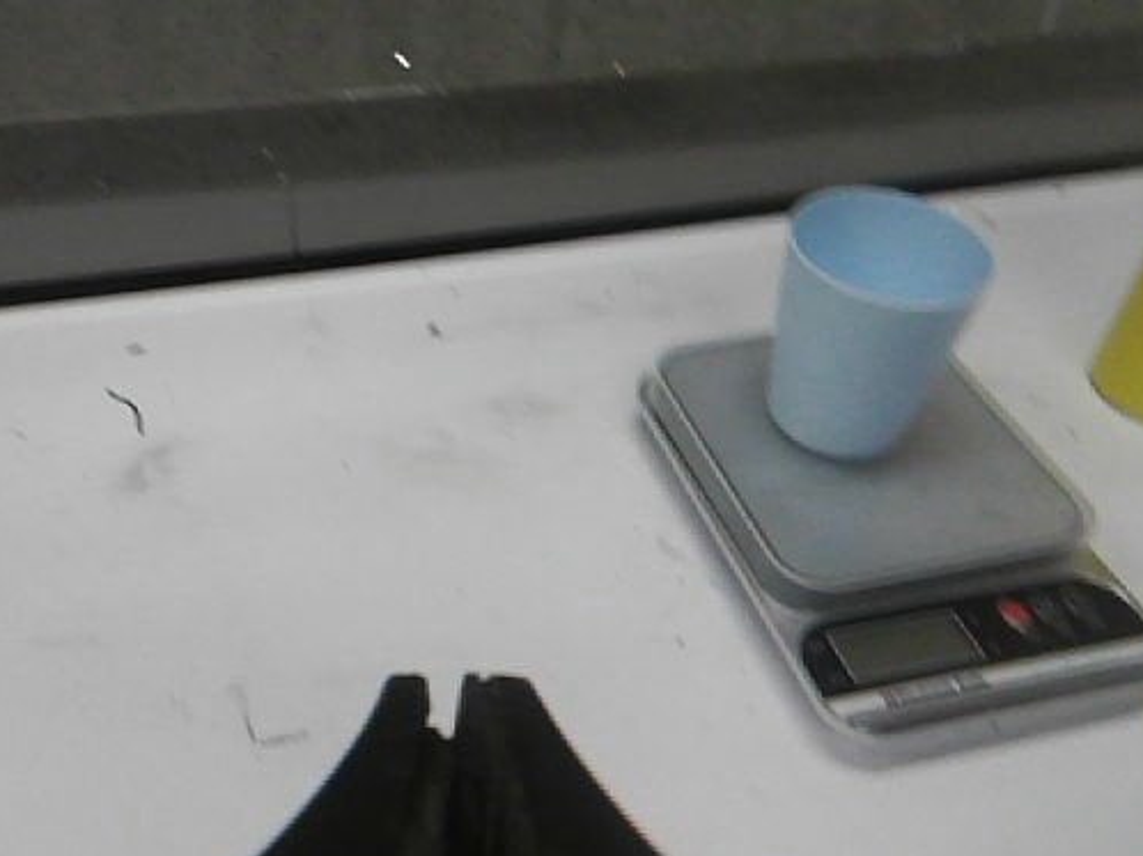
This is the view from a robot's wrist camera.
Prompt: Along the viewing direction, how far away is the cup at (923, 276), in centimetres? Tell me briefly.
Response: From the viewpoint of this photo, the cup at (923, 276) is 45.2 centimetres away.

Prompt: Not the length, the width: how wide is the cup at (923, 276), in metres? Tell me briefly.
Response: The cup at (923, 276) is roughly 0.064 metres across.

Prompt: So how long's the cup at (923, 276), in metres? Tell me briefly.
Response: The longest visible dimension of the cup at (923, 276) is 0.106 metres.

